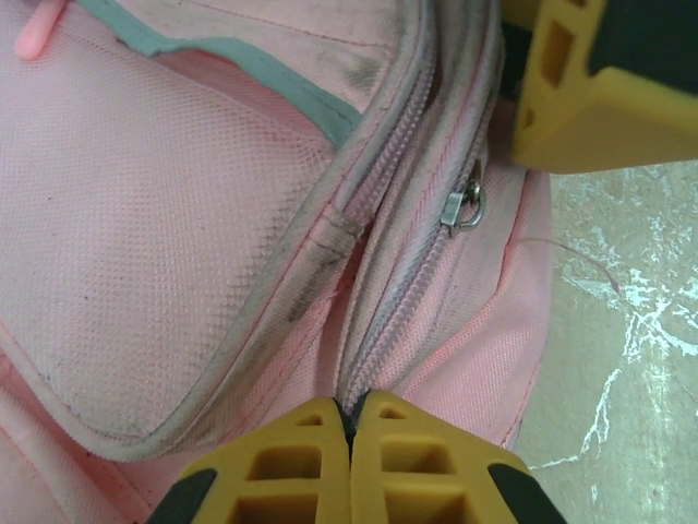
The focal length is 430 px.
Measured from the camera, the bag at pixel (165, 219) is 122 millimetres away.
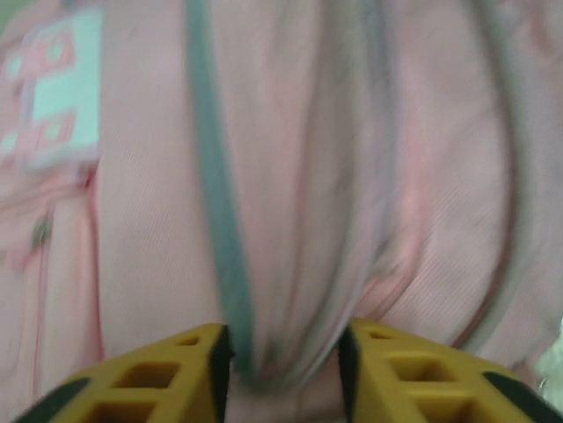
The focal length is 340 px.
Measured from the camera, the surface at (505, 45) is 125 millimetres away.
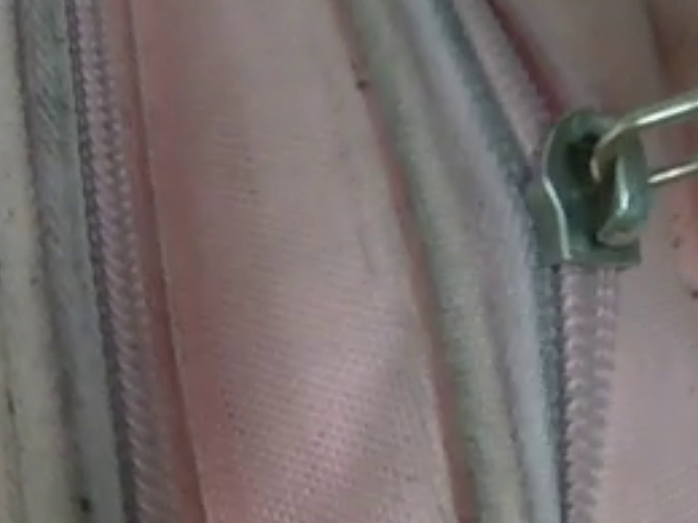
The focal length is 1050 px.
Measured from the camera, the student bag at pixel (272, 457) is 90 millimetres away.
